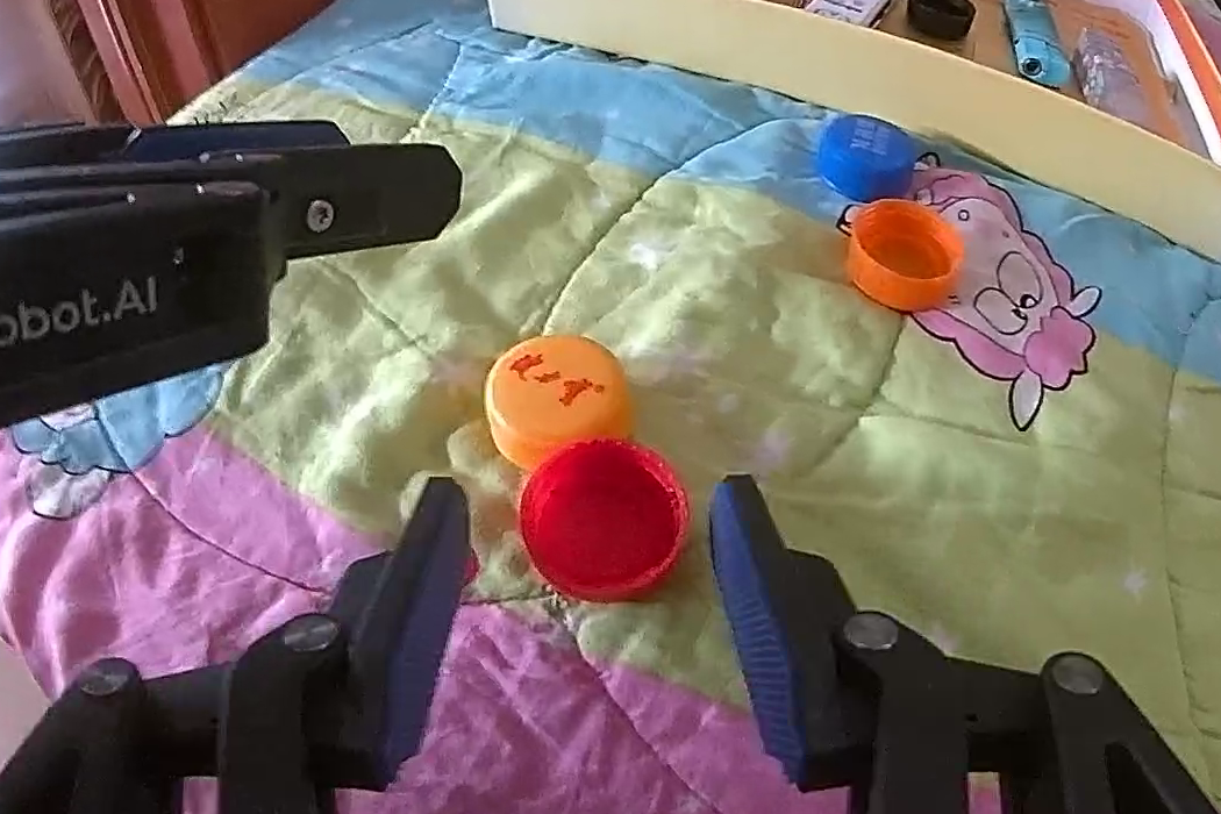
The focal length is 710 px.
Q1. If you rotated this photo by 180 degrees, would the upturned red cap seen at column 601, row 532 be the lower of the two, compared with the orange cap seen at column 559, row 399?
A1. No

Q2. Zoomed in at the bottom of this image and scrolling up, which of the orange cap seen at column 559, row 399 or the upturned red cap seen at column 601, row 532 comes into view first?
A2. The upturned red cap

